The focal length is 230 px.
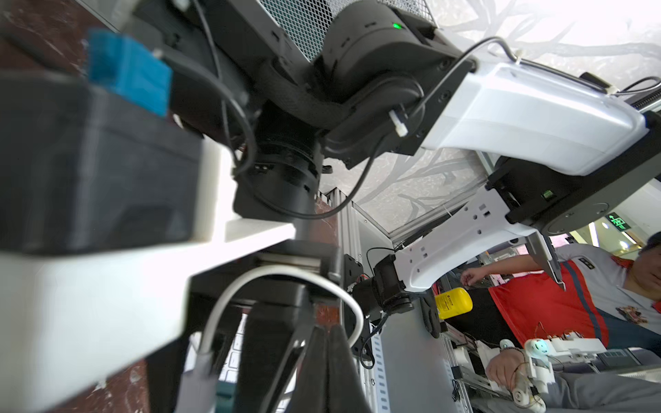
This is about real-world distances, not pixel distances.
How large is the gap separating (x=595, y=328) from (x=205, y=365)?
142.9 cm

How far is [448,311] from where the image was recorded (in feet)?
2.534

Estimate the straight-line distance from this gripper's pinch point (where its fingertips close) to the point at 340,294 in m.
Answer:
0.019

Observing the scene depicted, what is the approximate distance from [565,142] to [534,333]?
122.2 centimetres

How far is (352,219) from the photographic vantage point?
678 mm

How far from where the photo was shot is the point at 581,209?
0.740 ft

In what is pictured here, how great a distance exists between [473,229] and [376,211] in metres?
0.475

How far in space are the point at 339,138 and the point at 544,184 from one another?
248mm

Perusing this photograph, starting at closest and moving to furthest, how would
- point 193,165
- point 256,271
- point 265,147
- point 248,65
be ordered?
point 193,165
point 256,271
point 248,65
point 265,147

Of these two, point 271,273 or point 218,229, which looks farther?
point 271,273

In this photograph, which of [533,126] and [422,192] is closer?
[533,126]

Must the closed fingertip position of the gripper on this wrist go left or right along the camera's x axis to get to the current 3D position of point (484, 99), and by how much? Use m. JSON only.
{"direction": "right", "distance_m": 0.094}

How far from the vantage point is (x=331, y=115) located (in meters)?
0.129

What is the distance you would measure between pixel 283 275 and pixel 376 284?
378 millimetres

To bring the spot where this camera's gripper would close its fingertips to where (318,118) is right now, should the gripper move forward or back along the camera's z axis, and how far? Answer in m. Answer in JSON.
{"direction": "forward", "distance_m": 0.035}

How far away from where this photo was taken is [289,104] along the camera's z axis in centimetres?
12.8

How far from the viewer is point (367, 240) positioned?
69.1 cm

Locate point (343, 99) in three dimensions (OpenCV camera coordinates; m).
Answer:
(0.008, -0.055, 0.128)

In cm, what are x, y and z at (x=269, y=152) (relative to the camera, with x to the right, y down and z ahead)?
(-3.7, -3.0, 14.3)

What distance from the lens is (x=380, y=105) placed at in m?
0.116

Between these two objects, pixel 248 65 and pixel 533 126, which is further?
pixel 533 126

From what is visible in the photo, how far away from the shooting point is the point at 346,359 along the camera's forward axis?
0.241ft

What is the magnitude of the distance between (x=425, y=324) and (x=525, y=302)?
721 millimetres

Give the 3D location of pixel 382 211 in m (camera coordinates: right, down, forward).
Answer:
(0.180, 0.020, 0.781)

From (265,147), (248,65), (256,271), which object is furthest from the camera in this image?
(265,147)

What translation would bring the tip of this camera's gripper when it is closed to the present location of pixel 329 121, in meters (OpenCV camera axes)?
(0.000, -0.095, 0.035)

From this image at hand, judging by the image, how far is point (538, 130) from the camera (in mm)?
169
